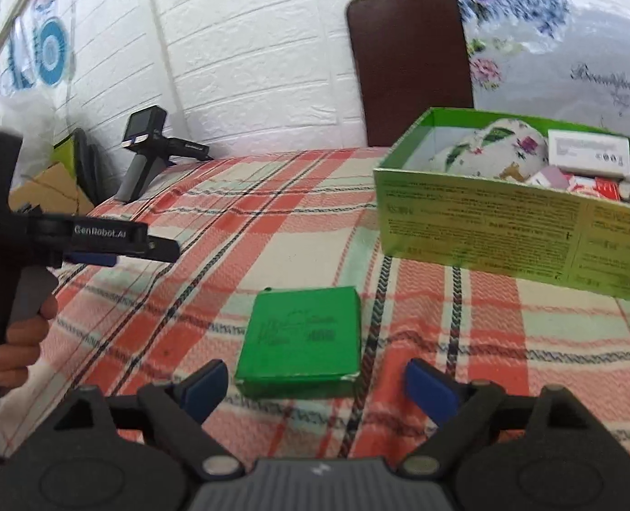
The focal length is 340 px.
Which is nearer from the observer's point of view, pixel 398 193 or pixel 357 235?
pixel 398 193

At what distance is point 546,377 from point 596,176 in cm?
17.8

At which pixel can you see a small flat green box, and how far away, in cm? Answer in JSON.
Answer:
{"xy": [300, 336], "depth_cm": 16.4}

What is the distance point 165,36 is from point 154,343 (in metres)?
0.62

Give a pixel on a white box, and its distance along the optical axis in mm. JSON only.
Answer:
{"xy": [589, 152], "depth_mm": 194}

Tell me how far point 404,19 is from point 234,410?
50.3 centimetres

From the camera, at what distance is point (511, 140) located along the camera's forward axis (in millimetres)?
239

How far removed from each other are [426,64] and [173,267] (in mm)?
419

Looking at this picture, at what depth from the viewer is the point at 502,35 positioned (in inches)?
13.23

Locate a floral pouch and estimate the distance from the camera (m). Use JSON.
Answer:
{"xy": [494, 150], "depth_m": 0.234}

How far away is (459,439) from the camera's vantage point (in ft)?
0.20

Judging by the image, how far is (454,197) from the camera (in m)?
0.19

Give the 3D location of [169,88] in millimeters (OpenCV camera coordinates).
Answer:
(-294, -345, 582)

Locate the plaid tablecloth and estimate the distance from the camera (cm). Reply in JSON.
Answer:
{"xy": [221, 254], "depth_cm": 29.6}

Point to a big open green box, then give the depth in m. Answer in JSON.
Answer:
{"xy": [516, 227], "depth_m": 0.179}

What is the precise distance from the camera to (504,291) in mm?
189

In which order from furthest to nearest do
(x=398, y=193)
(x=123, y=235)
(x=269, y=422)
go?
(x=398, y=193) → (x=123, y=235) → (x=269, y=422)

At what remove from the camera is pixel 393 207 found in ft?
0.71

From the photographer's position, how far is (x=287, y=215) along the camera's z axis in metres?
0.34

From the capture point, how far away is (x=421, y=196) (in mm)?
202

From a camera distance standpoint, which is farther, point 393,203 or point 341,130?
point 341,130

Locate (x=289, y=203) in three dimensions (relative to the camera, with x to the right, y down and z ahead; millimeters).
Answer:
(-27, -55, 358)
